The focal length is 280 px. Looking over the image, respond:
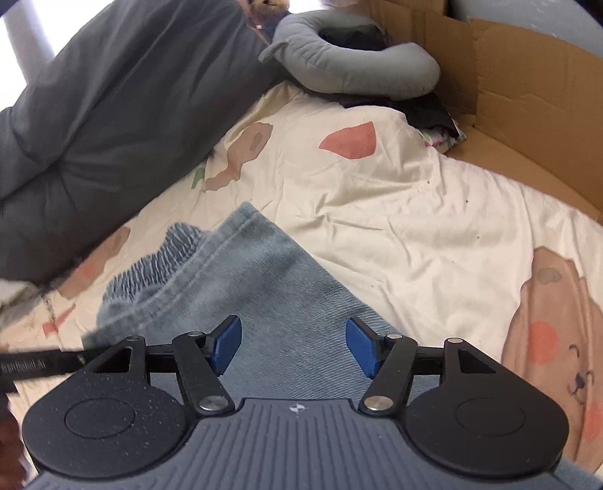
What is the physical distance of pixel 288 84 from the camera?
0.436m

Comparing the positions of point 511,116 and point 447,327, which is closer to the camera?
point 447,327

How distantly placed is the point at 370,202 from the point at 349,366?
0.628ft

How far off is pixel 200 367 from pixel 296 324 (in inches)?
5.71

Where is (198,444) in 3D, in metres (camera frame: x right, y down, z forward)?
(-0.020, 0.039, 0.045)

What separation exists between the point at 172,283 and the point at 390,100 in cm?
38.4

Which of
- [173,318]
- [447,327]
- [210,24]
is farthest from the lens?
[210,24]

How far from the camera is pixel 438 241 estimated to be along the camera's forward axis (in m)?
0.255

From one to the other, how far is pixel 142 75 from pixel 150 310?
0.400 metres

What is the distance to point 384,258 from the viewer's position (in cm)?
26.0

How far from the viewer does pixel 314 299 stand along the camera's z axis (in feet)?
0.721

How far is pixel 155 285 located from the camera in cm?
25.1

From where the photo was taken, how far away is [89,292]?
364 millimetres

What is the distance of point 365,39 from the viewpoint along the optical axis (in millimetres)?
396

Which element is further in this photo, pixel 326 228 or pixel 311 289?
pixel 326 228

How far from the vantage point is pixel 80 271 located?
16.26 inches

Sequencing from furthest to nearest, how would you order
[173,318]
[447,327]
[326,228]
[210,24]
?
[210,24]
[326,228]
[173,318]
[447,327]

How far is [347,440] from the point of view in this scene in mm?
48

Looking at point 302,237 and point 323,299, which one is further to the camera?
point 302,237

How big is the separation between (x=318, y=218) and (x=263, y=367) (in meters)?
0.171

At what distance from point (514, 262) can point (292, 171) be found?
0.286 metres

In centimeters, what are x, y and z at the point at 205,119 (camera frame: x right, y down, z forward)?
(-16.1, -23.7, 43.0)

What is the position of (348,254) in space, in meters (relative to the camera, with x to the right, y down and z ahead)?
(0.050, -0.001, 0.275)
